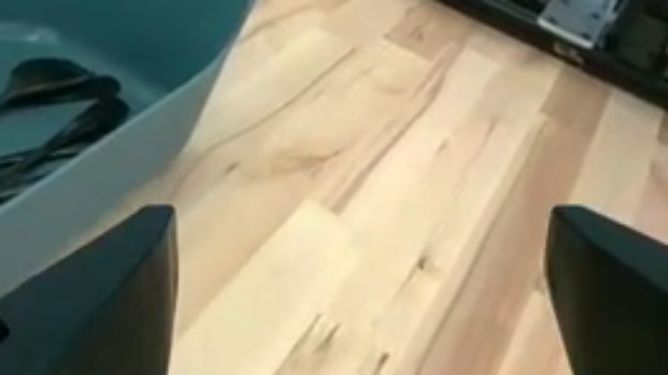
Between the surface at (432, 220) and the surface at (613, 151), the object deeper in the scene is the surface at (613, 151).
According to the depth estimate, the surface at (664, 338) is 8.3 centimetres from the camera.
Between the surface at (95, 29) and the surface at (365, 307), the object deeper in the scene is the surface at (95, 29).
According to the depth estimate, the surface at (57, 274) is 8.4 centimetres from the camera.
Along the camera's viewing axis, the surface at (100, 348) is 7.6 centimetres out.
